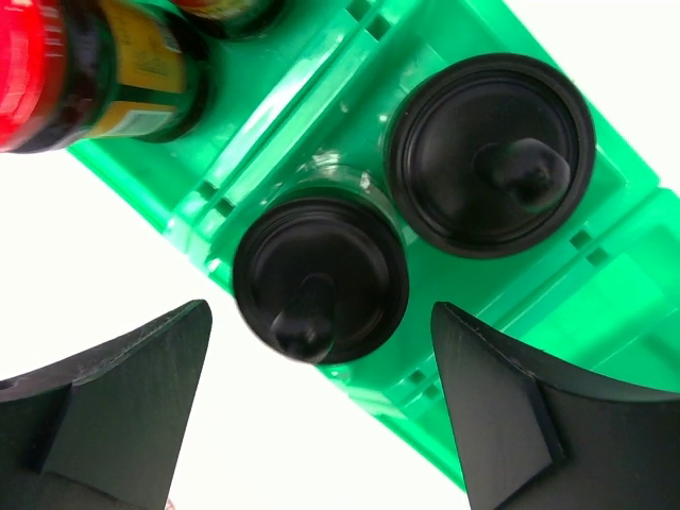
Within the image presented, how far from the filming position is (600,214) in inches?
6.25

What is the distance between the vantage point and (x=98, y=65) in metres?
0.13

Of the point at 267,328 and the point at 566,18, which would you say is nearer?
the point at 267,328

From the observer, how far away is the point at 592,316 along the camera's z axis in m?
0.25

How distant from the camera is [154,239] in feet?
0.85

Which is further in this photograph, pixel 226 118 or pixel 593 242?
pixel 226 118

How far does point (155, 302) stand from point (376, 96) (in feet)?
0.61

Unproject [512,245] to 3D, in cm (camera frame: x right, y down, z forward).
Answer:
(5.6, -0.5, 13.1)

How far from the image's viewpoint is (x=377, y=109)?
0.22 metres

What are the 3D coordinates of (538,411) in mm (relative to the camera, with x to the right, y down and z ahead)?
(35, 26, 71)

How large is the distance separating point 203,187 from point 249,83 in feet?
0.28

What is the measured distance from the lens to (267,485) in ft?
1.02

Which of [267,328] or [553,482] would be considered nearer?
[553,482]

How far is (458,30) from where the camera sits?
0.532 feet

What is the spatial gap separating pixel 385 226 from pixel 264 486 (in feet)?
0.86

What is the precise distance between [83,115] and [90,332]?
20.0cm

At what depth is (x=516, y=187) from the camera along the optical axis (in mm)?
91

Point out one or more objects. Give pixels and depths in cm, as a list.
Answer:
- green bin (606, 287): 24.2 cm
